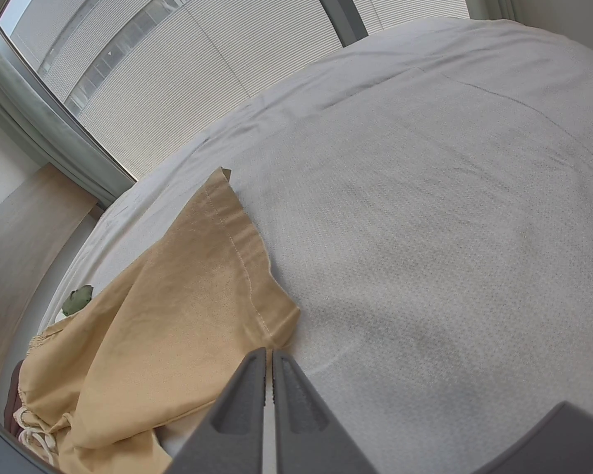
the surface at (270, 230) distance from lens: 169 millimeters
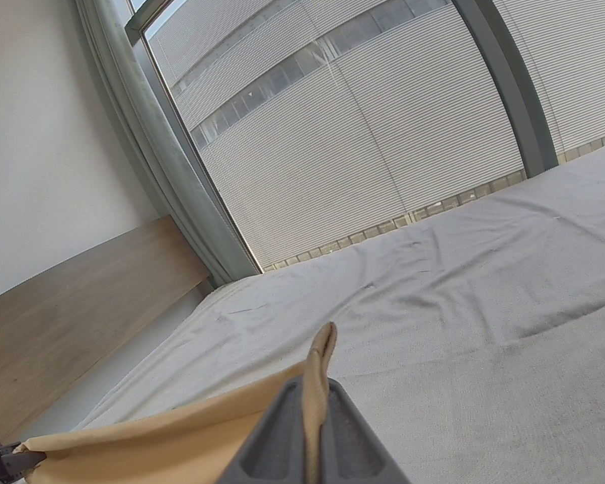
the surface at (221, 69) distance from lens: 1098 millimeters
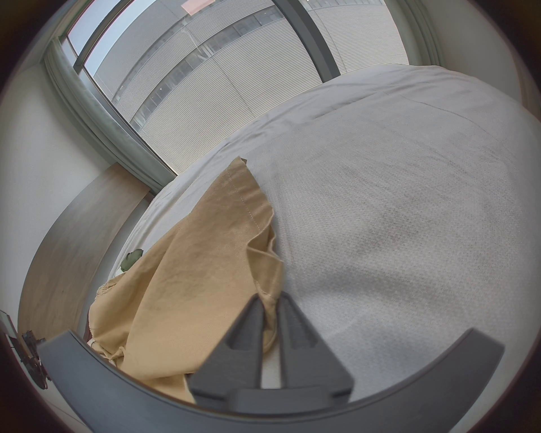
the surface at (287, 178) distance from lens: 162 millimeters
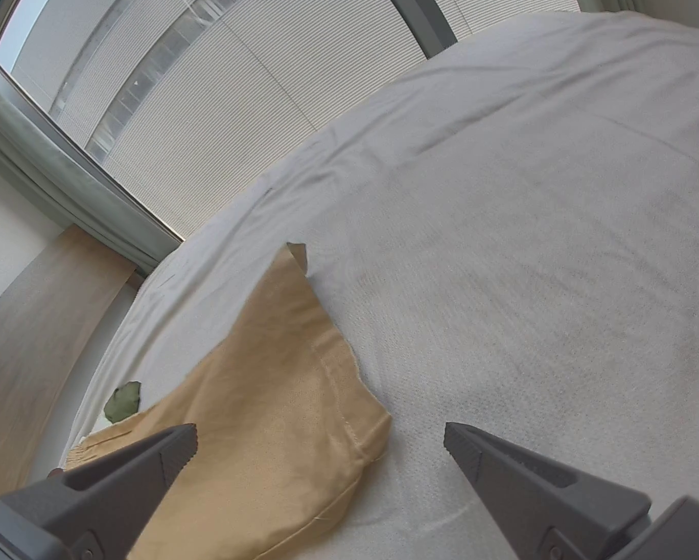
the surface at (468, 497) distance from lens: 82 millimeters
